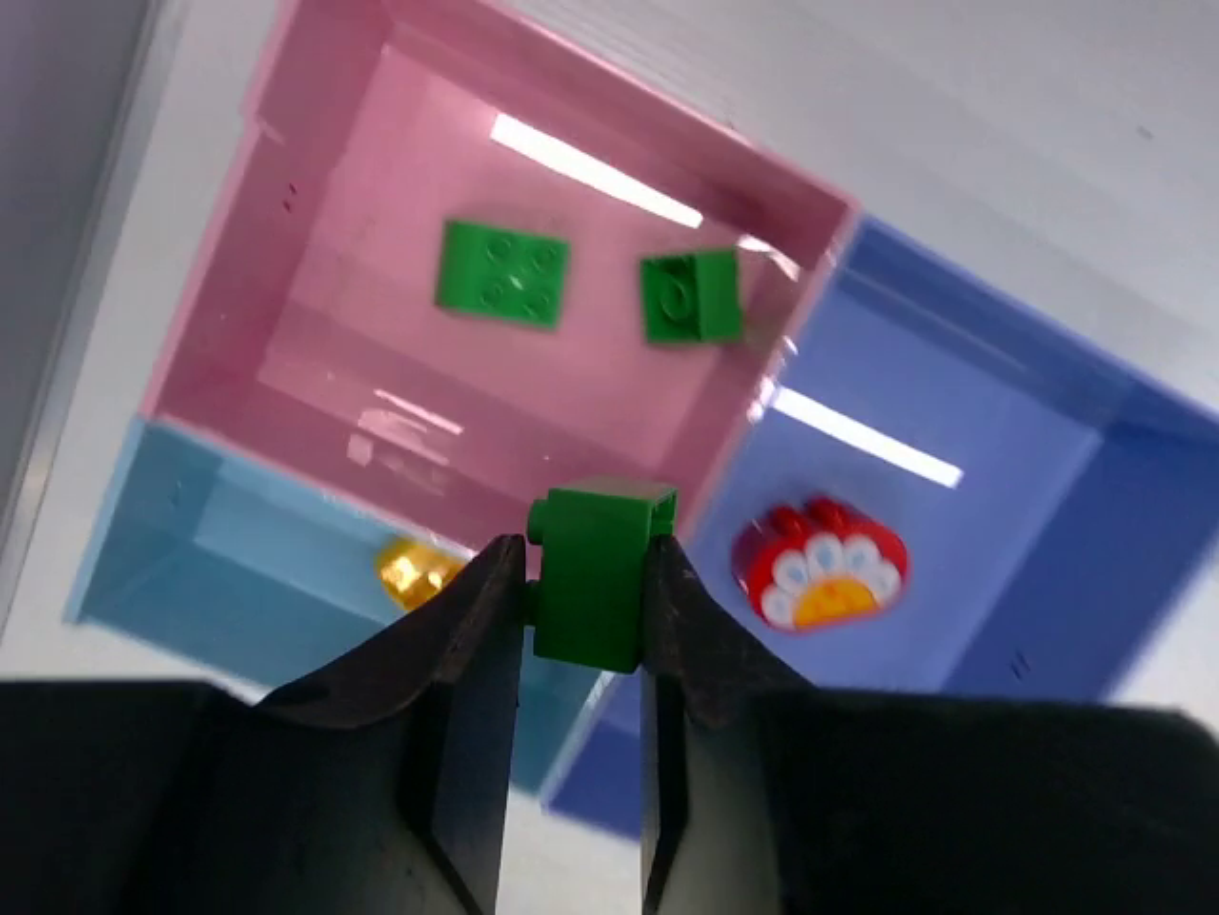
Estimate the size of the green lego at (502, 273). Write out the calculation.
Real size ~ 4.5 cm
Opposite edges: (440, 263), (562, 284)
Size in pixels = sqrt((562 - 440)**2 + (284 - 263)**2) = 124 px
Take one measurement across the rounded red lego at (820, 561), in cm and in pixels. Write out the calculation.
Real size ~ 6.3 cm
Opposite edges: (738, 581), (901, 542)
Size in pixels = sqrt((901 - 738)**2 + (581 - 542)**2) = 168 px
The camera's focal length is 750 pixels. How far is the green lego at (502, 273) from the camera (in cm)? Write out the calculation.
Depth = focal length * real size / size in pixels = 750 * 4.5 / 124 = 27.2 cm
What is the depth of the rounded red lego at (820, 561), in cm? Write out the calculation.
Depth = focal length * real size / size in pixels = 750 * 6.3 / 168 = 28.1 cm
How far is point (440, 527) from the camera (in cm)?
24.3
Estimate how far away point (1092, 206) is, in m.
0.293
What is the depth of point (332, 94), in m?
0.238
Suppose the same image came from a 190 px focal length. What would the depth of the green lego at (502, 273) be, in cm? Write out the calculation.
Depth = focal length * real size / size in pixels = 190 * 4.5 / 124 = 6.9 cm
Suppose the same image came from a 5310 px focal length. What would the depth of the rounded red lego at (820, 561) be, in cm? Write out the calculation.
Depth = focal length * real size / size in pixels = 5310 * 6.3 / 168 = 199.1 cm
